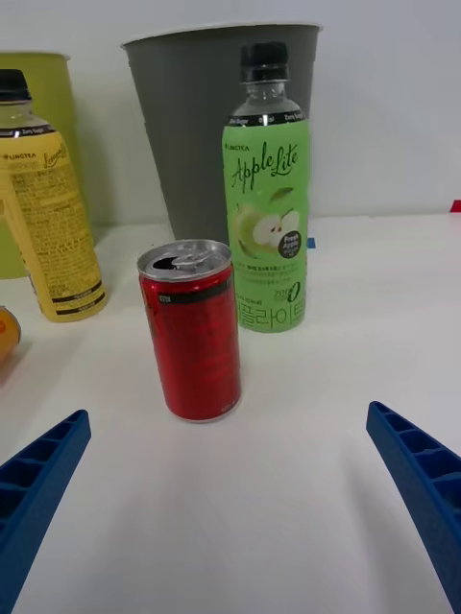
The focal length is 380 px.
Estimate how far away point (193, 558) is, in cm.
17.2
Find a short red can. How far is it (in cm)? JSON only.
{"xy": [190, 331], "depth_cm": 19.9}
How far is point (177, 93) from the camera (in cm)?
34.5
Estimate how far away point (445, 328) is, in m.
0.31
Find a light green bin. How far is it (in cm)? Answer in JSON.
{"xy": [55, 106], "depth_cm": 41.3}
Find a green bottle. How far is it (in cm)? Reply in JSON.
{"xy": [268, 200], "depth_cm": 26.0}
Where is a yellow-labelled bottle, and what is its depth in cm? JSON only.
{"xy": [43, 210], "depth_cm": 30.4}
